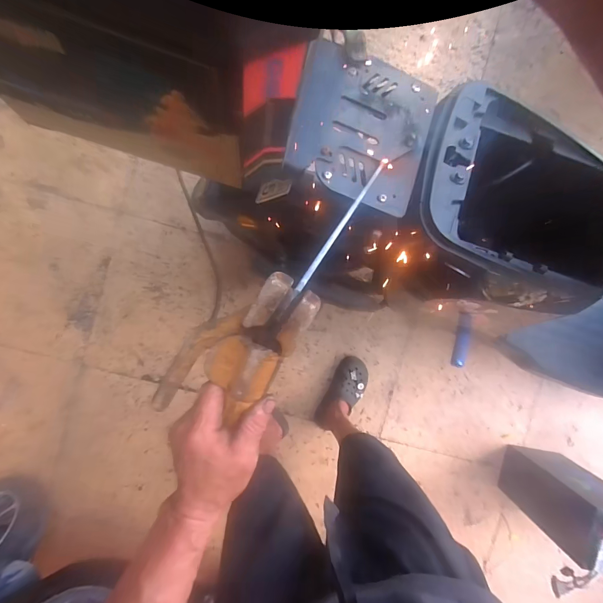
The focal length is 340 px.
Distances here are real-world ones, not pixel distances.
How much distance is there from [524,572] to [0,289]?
1.96 metres

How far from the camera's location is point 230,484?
11.50 inches

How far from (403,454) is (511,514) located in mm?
400

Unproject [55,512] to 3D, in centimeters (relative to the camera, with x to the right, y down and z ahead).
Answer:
(-79.1, 67.8, 109.9)

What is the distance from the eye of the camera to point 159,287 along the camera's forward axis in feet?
3.60

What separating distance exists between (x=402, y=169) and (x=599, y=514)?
0.92 meters

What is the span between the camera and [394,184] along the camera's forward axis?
465 mm

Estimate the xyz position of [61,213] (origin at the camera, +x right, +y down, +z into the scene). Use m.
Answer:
(-0.784, -0.288, 1.118)

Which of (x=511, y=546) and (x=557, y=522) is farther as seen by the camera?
(x=511, y=546)

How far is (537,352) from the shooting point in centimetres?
83.0

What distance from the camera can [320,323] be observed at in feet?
3.55

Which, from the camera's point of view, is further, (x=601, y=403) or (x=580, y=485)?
(x=601, y=403)

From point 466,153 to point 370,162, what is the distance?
14.7 centimetres

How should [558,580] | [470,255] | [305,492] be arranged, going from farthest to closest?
[305,492] → [558,580] → [470,255]

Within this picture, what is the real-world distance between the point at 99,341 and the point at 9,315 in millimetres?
304

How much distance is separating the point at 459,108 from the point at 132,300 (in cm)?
103.9

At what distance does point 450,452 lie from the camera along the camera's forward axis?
113.1 cm

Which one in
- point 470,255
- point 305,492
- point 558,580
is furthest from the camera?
point 305,492

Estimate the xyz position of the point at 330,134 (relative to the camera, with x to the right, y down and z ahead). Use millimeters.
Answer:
(38, -218, 448)

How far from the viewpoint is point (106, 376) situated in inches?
44.20

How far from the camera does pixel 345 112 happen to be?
0.46 metres

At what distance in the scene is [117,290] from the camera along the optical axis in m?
1.09

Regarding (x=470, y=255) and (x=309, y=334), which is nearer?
(x=470, y=255)
